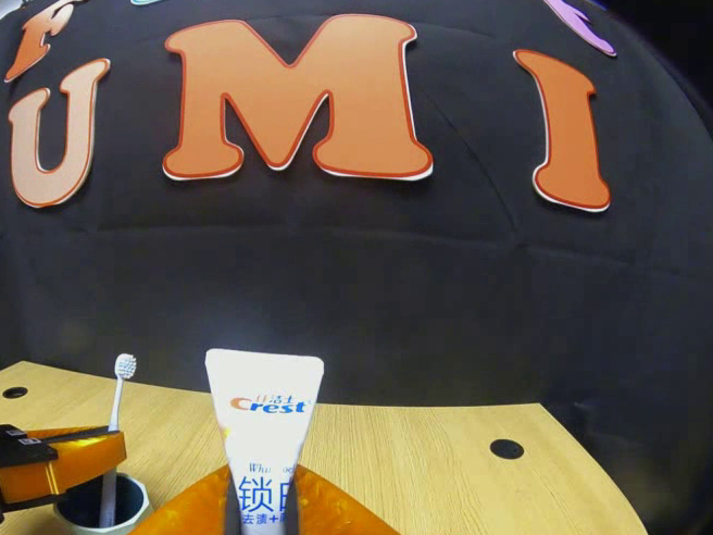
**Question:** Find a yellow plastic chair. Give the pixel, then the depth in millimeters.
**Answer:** Not found

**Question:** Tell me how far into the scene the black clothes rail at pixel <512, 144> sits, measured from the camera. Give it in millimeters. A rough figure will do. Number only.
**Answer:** Not found

